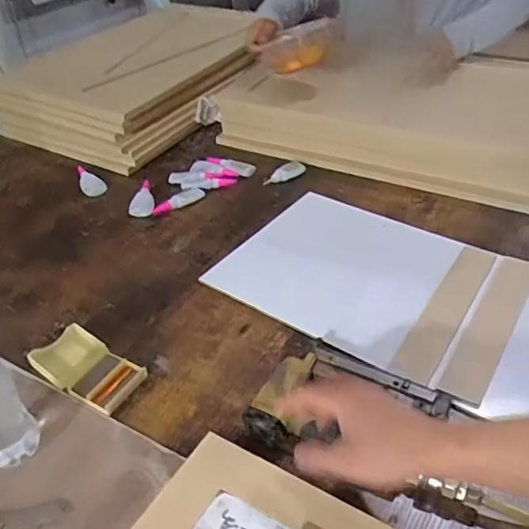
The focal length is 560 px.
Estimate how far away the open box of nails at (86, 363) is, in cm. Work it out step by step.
Edges: (34, 348), (121, 404)
Actual span ≈ 13.1 cm
Apparent span = √((121 - 34)² + (404 - 348)²) = 103 px
Distance from the camera = focal length × actual span / apparent span = 560 × 13.1 / 103 = 71.2 cm
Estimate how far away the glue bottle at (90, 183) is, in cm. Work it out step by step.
Edges: (76, 168), (107, 188)
Actual span ≈ 7.0 cm
Apparent span = √((107 - 76)² + (188 - 168)²) = 37 px
Distance from the camera = focal length × actual span / apparent span = 560 × 7.0 / 37 = 105.9 cm
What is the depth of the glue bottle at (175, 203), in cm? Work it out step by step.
Edges: (152, 213), (204, 191)
Actual span ≈ 10.2 cm
Apparent span = √((204 - 152)² + (213 - 191)²) = 56 px
Distance from the camera = focal length × actual span / apparent span = 560 × 10.2 / 56 = 102.0 cm
